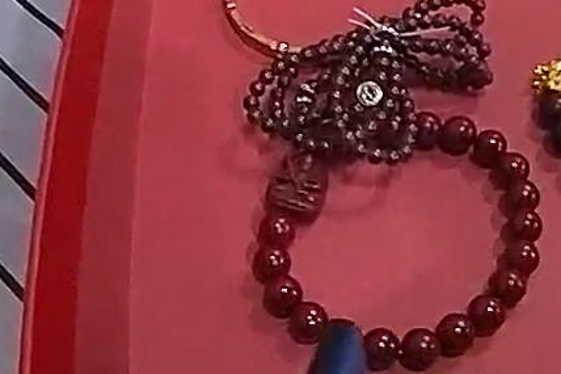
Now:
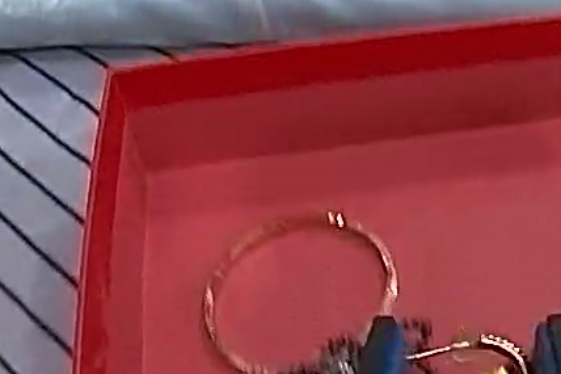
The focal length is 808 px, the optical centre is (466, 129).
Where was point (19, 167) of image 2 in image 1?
out of view
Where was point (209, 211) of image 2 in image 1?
out of view
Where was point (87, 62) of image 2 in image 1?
out of view
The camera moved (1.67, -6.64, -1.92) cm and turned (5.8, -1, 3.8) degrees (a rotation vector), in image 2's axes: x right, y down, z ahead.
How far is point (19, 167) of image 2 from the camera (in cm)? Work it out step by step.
In image 1: out of view, so can't triangulate
Estimated depth ≈ 26.8 cm
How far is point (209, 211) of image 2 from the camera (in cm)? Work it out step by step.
In image 1: out of view, so can't triangulate
Estimated depth ≈ 25.8 cm
